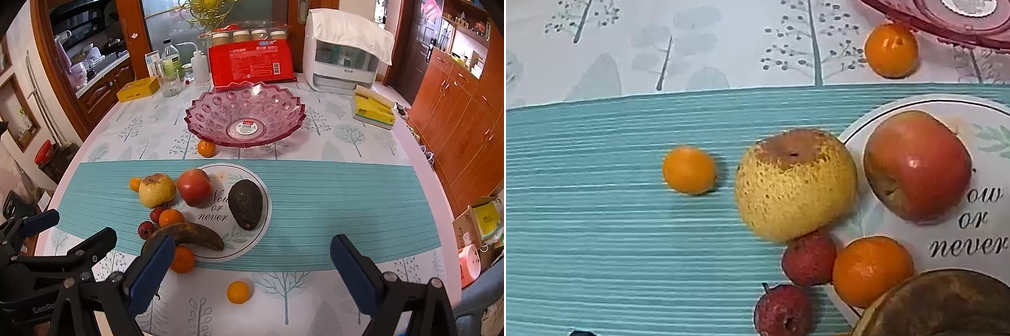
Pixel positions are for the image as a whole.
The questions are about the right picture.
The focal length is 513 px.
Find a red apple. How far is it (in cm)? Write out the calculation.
Pixel: (918, 166)
Edges: (877, 126), (956, 206)
Span in the image = sqrt((956 - 877)^2 + (206 - 126)^2) = 112 px
Physical span: about 6.5 cm
Depth = focal length * physical span / span in the image = 513 * 6.5 / 112 = 29.8 cm
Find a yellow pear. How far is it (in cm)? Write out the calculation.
Pixel: (795, 184)
Edges: (737, 206), (854, 161)
Span in the image = sqrt((854 - 737)^2 + (206 - 161)^2) = 125 px
Physical span: about 7.0 cm
Depth = focal length * physical span / span in the image = 513 * 7.0 / 125 = 28.7 cm
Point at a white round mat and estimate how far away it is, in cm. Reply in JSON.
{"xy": [998, 145], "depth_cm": 35.5}
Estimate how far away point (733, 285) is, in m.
0.309
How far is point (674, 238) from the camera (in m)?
0.326
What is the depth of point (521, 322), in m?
0.296
